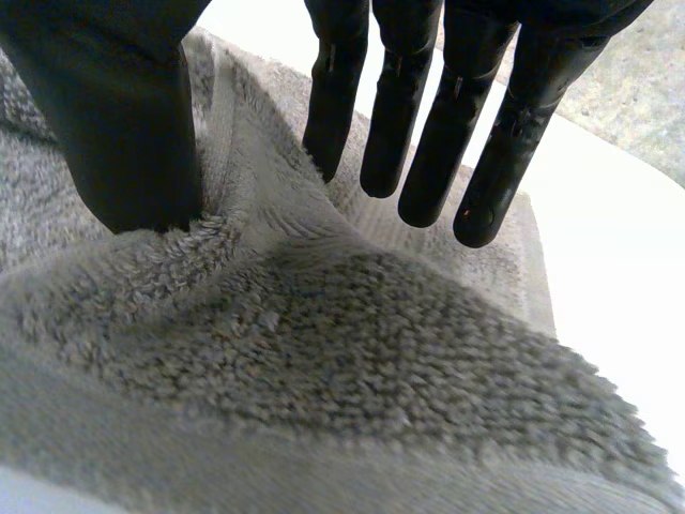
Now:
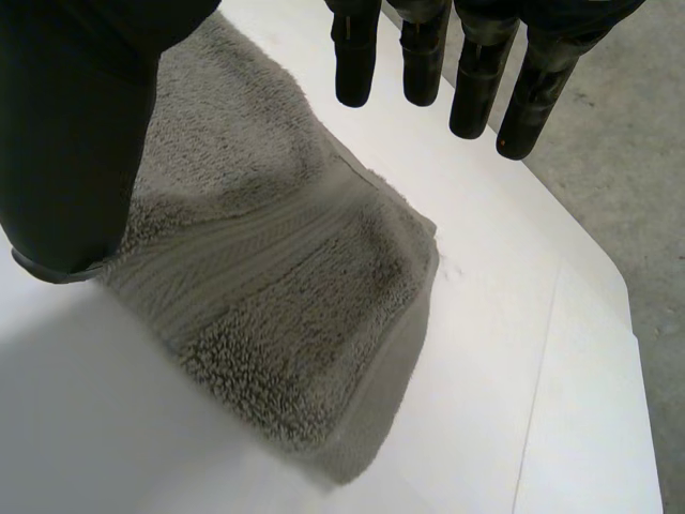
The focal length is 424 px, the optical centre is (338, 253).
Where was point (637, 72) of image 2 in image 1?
out of view
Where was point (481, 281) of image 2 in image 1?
[588, 229]
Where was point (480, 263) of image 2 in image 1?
[576, 212]
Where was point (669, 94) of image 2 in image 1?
out of view
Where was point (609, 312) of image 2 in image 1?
out of view
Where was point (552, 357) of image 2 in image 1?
out of view
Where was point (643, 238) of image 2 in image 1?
out of view
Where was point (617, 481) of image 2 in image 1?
out of view
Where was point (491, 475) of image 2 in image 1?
out of view
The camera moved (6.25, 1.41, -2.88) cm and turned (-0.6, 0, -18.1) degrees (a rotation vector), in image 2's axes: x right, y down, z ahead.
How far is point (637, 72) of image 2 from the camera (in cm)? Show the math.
Match in image 1: out of view, so can't triangulate
Depth ≈ 51.1 cm
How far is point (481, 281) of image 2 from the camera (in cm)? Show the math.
Match in image 1: (588, 229)
Lens distortion: small
Corrected for the turn = (588, 229) rotated by (0.6, 0, 18.1) degrees = (584, 303)
Disparity in x = 584 - 481 = 103 px
Pixels from centre = 584 - 338 = 246 px
Depth = (focal length × move right - pixels from centre × move ahead) / disparity = (424 × 6.25 - 246 × (-2.88)) / 103 = (2650 - (-708.48)) / 103 = 3358.48 / 103 = 32.6 cm
